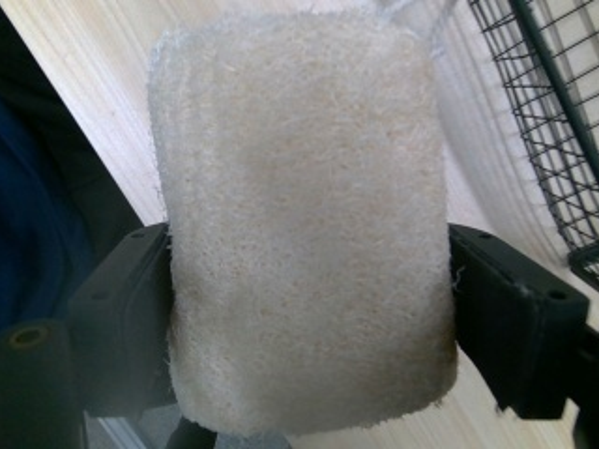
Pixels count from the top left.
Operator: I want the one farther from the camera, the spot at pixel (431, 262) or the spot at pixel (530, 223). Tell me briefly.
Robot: The spot at pixel (530, 223) is farther.
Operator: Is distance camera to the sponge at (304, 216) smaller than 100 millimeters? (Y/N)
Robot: Y
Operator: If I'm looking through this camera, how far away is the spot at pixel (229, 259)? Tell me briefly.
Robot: About 74 millimeters from the camera.
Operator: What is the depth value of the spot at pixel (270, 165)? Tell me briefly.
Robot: I'd say 70 millimeters.
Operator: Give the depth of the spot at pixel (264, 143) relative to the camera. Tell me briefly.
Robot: I'd say 70 millimeters.
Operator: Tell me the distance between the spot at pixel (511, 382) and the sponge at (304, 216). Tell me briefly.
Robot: That's roughly 47 millimeters.
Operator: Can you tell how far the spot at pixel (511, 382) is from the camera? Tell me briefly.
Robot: 75 millimeters from the camera.
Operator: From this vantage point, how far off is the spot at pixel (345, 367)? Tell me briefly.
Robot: 77 millimeters, roughly.
